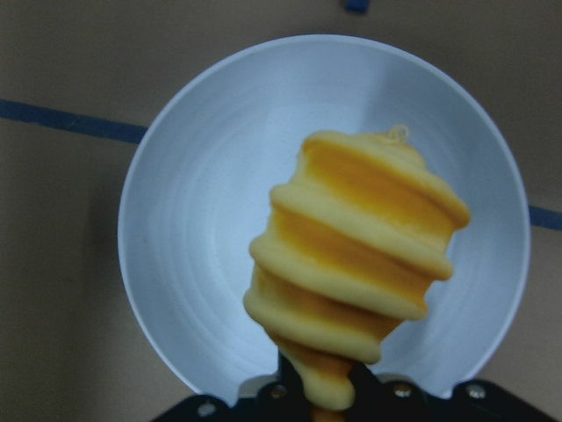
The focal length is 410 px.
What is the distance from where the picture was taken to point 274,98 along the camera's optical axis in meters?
0.212

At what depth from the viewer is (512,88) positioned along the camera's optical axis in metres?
0.210

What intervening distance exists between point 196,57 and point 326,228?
0.143m

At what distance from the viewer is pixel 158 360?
0.804 feet

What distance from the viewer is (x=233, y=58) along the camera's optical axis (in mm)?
191

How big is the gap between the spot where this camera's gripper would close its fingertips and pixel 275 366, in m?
0.082

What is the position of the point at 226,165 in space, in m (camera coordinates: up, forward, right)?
(0.025, 0.223, -0.031)

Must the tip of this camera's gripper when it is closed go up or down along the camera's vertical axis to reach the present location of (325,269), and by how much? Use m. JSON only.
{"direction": "up", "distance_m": 0.041}

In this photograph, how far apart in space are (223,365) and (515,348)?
0.165 metres

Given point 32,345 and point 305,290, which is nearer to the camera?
point 305,290

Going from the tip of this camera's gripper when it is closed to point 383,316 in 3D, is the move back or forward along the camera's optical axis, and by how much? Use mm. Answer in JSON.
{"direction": "back", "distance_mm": 35}

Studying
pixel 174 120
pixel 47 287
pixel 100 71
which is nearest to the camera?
pixel 174 120

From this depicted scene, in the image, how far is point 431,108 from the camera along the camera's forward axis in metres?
0.200

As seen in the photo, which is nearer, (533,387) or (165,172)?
(165,172)

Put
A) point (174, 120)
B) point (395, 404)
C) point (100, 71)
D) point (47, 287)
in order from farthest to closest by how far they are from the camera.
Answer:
point (47, 287) → point (100, 71) → point (174, 120) → point (395, 404)

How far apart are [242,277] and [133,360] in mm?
87

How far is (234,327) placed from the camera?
0.235 meters

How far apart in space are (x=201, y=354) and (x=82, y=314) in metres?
0.079

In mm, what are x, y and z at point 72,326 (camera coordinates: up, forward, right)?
(-69, 245, -126)

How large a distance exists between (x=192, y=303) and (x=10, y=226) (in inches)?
4.59

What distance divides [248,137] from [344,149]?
10.2cm

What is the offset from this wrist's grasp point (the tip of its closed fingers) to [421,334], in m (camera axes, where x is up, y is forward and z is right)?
(-0.011, 0.067, 0.065)

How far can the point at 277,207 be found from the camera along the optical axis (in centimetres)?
13.0

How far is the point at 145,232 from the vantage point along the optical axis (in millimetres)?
215

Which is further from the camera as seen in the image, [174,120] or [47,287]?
[47,287]

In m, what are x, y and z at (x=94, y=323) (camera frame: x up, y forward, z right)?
(-0.067, 0.244, -0.113)

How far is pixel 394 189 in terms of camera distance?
12.4 centimetres
